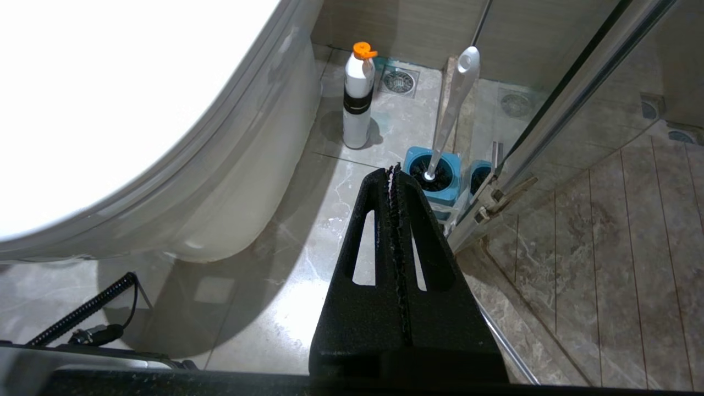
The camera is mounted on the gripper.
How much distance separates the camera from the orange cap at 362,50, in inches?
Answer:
23.7 inches
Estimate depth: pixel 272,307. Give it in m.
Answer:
0.656 meters
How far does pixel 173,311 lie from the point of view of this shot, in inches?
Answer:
25.6 inches
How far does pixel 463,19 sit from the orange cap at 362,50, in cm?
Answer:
34.2 centimeters
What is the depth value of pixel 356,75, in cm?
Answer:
62.5 centimeters
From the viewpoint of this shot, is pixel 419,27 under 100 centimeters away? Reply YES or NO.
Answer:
YES
